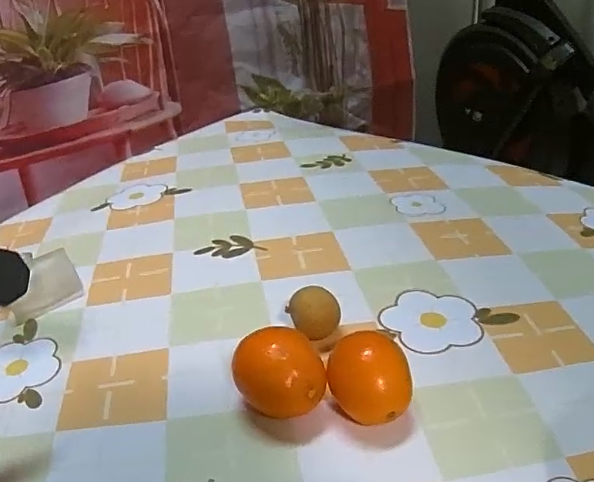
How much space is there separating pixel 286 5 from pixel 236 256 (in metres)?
0.798

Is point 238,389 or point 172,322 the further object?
point 172,322

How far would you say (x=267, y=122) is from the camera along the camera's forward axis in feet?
2.219

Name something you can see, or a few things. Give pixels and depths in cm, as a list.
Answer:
- small brown fruit [316, 312]: 28.4 cm

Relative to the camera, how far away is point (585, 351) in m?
0.270

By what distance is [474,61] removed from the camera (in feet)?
4.309

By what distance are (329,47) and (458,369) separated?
0.943 metres

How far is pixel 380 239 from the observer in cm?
38.7

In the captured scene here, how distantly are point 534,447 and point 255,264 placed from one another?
21.0 cm

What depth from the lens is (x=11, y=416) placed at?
257 millimetres

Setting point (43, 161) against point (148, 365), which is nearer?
point (148, 365)

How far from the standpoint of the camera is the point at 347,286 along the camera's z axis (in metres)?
0.337

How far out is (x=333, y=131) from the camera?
61.7cm

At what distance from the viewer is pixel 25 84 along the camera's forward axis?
0.890 m

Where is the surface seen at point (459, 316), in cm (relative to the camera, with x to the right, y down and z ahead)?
(8.9, 3.8, 30.5)

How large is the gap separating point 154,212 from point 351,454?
11.70 inches

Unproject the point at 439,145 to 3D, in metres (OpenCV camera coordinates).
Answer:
(0.395, -0.277, 1.564)

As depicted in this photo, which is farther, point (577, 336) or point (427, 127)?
point (427, 127)
